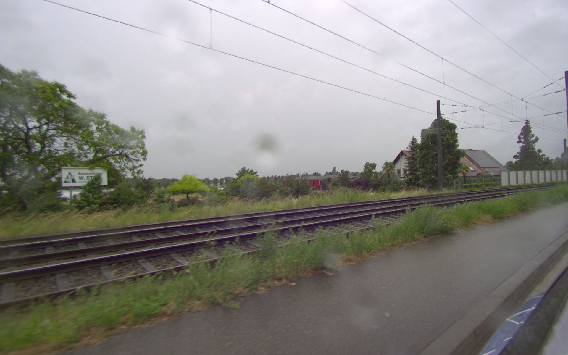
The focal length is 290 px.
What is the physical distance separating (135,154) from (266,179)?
17.6 meters

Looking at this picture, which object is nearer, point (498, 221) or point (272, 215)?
point (498, 221)

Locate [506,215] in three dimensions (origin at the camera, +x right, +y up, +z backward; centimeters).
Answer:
(743, -131, -966)

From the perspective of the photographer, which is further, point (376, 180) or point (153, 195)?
point (376, 180)

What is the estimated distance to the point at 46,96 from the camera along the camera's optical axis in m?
18.3

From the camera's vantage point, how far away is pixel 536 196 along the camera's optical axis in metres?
12.6

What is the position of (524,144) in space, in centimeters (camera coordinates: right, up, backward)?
(5378, 621, -6465)

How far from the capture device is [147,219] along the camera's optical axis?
10934mm

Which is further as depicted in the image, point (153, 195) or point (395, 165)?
point (395, 165)

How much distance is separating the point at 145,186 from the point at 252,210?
14208mm

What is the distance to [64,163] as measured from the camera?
65.9 feet

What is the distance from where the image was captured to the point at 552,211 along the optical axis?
440 inches

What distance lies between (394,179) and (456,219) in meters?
38.5

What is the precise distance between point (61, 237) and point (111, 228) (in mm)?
1286

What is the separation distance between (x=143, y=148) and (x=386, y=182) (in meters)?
38.8

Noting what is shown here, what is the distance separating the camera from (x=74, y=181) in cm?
1856

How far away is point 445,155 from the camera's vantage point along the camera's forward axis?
3045 cm

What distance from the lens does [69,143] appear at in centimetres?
2363

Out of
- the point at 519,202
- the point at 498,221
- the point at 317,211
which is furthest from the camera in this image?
the point at 317,211

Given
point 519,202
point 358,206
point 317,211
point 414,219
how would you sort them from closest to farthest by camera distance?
1. point 414,219
2. point 519,202
3. point 317,211
4. point 358,206

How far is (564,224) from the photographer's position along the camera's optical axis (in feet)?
26.4

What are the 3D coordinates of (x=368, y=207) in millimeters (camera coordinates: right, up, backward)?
(4792, -1741, -16016)

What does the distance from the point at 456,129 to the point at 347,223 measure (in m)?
26.5
